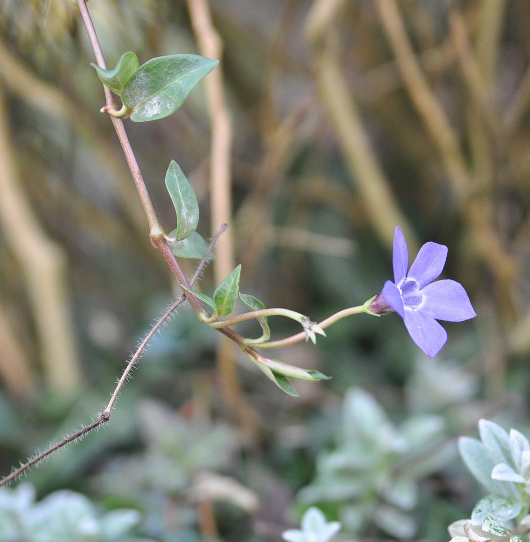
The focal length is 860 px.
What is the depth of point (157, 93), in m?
0.213
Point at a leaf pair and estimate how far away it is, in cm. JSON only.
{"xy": [155, 82], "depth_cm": 21.2}
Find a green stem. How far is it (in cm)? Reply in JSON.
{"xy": [320, 324], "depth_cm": 20.6}
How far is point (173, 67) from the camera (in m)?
0.212
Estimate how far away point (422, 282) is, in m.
0.219
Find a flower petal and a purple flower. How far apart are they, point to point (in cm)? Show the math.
Flower petal: pixel (446, 301), depth ≈ 21.4 cm
Purple flower: pixel (425, 294), depth ≈ 21.9 cm
Gap in the image plane ≈ 0.5 cm
Depth gap = 21.9 - 21.4 = 0.5 cm
Distance = √(gap in the image plane² + depth gap²) = √(0.5² + 0.5²) = 0.7 cm
